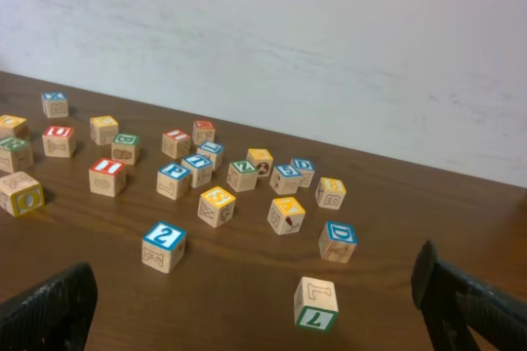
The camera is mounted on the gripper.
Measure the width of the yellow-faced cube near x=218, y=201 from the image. Around 4.5 cm, I'd say.
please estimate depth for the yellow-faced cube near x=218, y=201 The yellow-faced cube near x=218, y=201 sits about 34.9 cm away.
